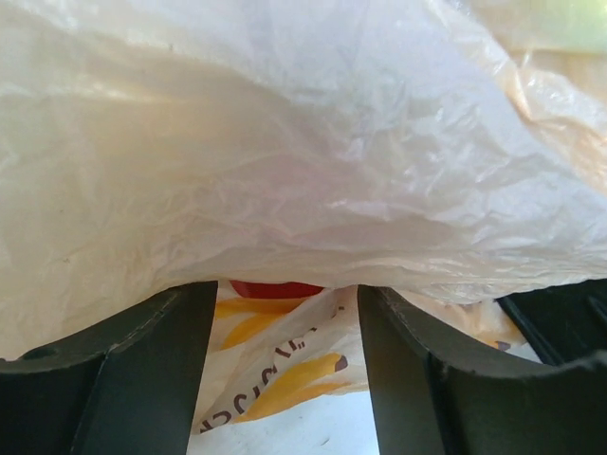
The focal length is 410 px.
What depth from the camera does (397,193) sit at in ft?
0.379

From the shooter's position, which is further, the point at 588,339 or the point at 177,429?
the point at 588,339

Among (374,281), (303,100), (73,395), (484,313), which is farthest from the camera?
(484,313)

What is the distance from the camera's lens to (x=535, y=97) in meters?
0.130

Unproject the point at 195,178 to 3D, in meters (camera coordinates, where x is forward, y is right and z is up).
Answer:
(0.114, -0.030, 0.014)

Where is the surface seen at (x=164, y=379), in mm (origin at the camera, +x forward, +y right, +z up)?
(96, -33, -36)

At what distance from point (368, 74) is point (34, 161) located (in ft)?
0.306

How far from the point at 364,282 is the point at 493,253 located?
4.1cm

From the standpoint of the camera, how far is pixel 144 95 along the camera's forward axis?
0.107 m

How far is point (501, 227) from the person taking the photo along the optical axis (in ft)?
0.402

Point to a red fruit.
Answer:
(276, 289)

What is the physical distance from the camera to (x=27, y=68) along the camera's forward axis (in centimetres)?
10.6

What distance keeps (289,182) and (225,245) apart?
2.6cm

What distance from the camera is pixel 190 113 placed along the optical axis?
108mm

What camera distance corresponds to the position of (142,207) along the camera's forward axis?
0.378ft

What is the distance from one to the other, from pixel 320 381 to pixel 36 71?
12.4 centimetres

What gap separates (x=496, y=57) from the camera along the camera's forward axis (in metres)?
0.127

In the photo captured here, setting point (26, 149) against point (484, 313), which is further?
point (484, 313)
